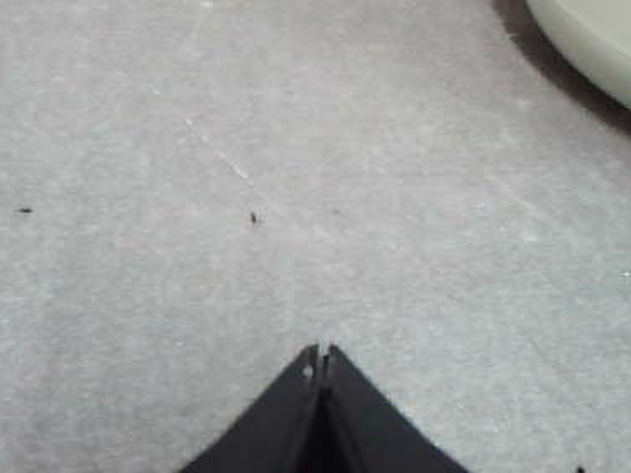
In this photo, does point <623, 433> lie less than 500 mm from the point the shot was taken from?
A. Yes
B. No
A.
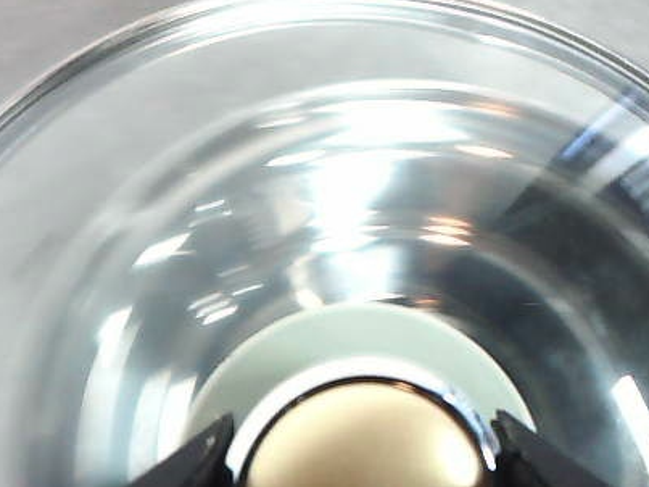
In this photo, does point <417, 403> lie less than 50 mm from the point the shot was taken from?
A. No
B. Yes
A.
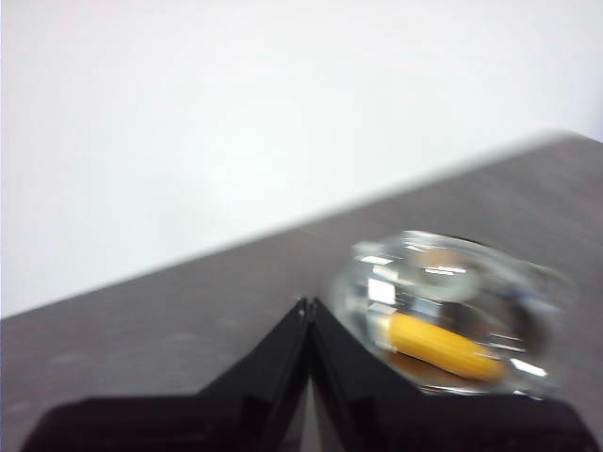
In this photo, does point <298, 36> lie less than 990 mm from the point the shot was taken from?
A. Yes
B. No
A.
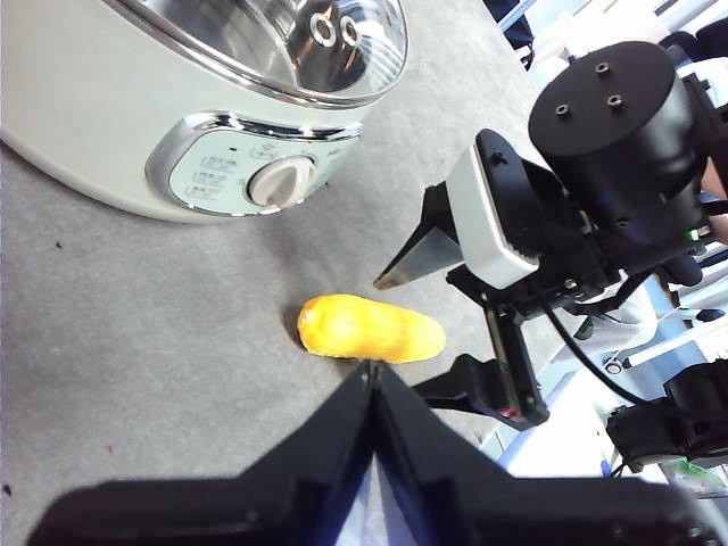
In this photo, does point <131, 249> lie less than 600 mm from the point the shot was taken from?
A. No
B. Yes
B.
